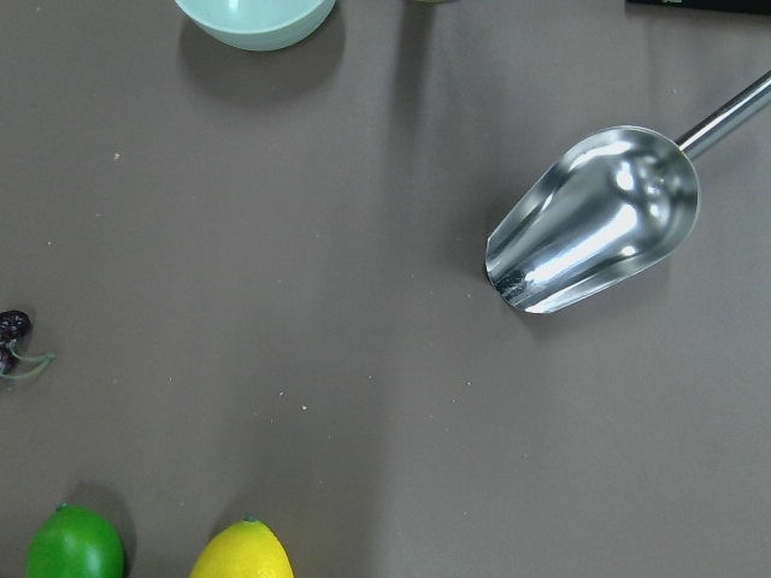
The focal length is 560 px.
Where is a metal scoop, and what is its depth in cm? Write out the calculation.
Location: (614, 205)
Opposite edges: (606, 128), (669, 253)
Span in pixels = sqrt((669 - 606)^2 + (253 - 128)^2) = 140 px
Actual span: about 9.4 cm
Distance = focal length * actual span / span in pixels = 560 * 9.4 / 140 = 37.6 cm
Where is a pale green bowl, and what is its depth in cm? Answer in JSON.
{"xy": [253, 18], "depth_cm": 45.1}
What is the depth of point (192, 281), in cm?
41.8
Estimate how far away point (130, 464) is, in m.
0.396
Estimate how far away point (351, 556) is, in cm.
37.8
